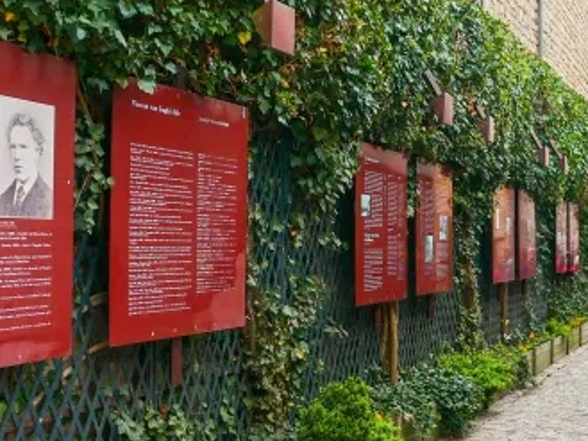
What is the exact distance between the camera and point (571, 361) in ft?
46.5

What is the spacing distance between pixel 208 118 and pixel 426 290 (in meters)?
4.23

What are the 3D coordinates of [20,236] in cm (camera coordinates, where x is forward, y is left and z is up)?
(414, 105, -6)

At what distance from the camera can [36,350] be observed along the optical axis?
425 cm

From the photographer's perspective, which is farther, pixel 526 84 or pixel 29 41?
pixel 526 84

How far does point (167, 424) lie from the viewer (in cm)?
530

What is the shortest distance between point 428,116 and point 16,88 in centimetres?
518

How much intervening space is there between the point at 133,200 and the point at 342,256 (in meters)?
2.92

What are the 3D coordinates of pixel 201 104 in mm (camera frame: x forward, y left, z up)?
(5355, 470, 597)

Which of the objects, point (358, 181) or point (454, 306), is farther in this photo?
point (454, 306)

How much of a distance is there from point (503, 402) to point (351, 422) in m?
4.67

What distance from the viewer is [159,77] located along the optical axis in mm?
5220

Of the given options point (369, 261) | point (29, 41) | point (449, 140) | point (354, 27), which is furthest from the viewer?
point (449, 140)

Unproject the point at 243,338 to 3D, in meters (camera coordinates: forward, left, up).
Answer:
(6.10, 0.28, -0.69)

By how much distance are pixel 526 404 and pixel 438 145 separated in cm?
313

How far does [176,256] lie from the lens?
205 inches

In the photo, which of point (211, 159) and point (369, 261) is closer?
point (211, 159)

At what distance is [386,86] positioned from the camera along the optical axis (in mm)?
7494

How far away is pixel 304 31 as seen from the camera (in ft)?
20.3

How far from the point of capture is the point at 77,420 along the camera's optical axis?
471 cm

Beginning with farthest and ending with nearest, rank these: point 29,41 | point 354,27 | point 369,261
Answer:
1. point 369,261
2. point 354,27
3. point 29,41

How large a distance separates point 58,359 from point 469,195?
6.70 metres

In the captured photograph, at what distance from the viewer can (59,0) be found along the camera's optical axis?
415 cm
